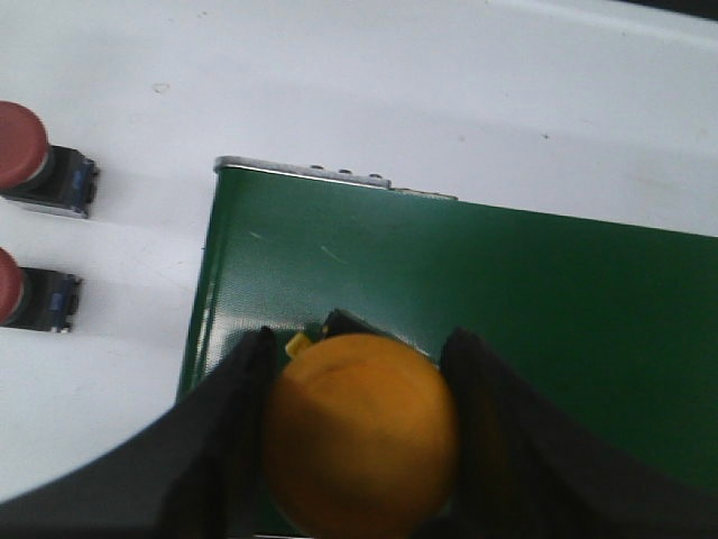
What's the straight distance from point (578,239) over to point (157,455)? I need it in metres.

0.232 m

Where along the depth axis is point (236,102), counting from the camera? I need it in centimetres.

32.4 cm

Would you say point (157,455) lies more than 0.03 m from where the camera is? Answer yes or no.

Yes

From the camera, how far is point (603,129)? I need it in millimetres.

354 mm

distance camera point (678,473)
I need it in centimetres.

24.9 cm

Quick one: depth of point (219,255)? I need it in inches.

9.4 in

